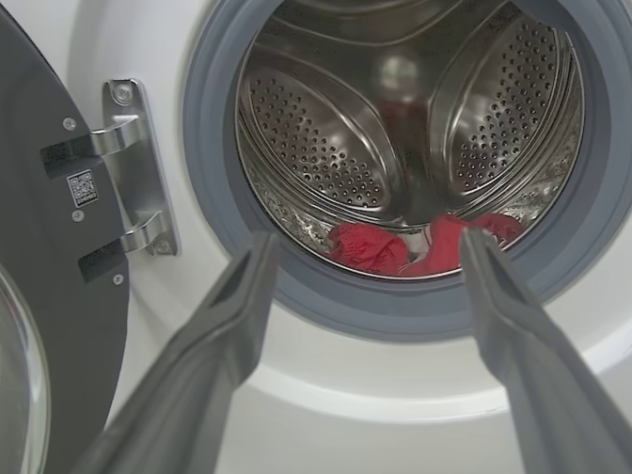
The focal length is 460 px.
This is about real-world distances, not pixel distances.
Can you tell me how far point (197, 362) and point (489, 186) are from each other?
0.73 meters

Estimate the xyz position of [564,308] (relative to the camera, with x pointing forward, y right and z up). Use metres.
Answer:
(0.384, 0.217, -0.063)

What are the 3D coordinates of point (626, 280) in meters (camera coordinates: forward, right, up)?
(0.361, 0.261, -0.038)

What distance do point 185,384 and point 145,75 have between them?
31.4cm

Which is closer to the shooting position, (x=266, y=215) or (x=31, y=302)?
(x=31, y=302)

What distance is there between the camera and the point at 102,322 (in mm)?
347

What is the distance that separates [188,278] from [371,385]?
0.20 meters

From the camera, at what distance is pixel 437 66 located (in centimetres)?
66.4

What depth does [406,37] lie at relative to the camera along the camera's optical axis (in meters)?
0.65

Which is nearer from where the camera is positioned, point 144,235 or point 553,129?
point 144,235

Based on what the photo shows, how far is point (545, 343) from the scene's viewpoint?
6.7cm

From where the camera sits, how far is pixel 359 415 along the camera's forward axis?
17.83 inches

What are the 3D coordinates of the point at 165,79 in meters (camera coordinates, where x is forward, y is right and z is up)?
(0.340, -0.106, 0.112)

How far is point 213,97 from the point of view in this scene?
0.34m

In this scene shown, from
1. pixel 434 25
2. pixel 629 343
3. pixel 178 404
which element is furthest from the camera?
pixel 434 25

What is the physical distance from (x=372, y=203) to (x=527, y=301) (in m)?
0.72

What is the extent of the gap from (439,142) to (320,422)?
0.46m

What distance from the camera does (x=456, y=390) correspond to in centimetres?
44.2

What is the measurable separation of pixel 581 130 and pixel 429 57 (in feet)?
1.19

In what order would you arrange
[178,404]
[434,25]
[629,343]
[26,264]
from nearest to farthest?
1. [178,404]
2. [26,264]
3. [629,343]
4. [434,25]

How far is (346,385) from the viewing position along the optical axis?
0.46m

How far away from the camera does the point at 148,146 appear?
361mm

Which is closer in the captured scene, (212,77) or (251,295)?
(251,295)
